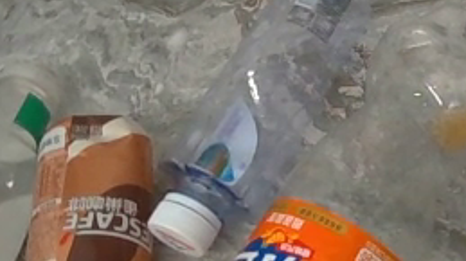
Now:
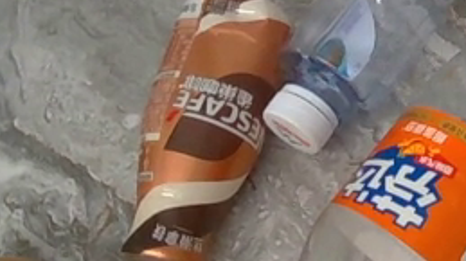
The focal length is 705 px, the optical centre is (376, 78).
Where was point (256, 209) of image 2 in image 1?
out of view
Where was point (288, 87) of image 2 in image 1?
[169, 196]
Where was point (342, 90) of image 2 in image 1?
[220, 192]
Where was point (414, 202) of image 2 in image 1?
out of view
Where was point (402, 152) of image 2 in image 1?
[265, 242]
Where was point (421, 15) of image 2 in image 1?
[298, 110]
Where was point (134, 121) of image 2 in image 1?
hidden
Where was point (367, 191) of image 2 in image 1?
out of view
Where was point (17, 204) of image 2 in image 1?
out of view
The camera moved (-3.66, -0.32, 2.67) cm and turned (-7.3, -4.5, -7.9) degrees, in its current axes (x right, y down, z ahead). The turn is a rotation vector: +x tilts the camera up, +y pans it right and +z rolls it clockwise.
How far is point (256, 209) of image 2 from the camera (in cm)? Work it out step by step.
In image 1: out of view, so can't triangulate
Depth by eye ~ 34.0 cm
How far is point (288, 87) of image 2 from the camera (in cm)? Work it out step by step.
In image 1: (169, 196)
Lens distortion: small
Corrected for the turn = (169, 196) rotated by (7.3, 4.5, 7.9) degrees = (222, 79)
Parallax in x = 222 - 288 = -66 px
Pixels from centre = 222 - 376 = -154 px
Depth = (focal length * move right - pixels from centre * move ahead) / parallax = (705 * (-3.66) - (-154) * 2.67) / (-66) = (-2580.3 - (-411.18)) / (-66) = -2169.12 / (-66) = 32.9 cm
